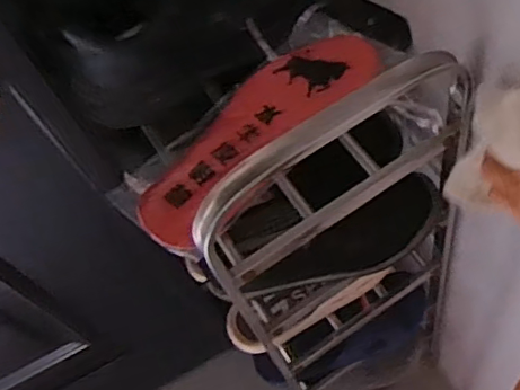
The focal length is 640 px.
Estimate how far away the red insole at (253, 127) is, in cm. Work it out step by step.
Edge pixels: (147, 231), (355, 35)
Physical size ≈ 25.7 cm
Size in pixels = √((355 - 147)² + (231 - 35)²) = 286 px
Depth = focal length · physical size / size in pixels = 640 · 25.7 / 286 = 57.5 cm
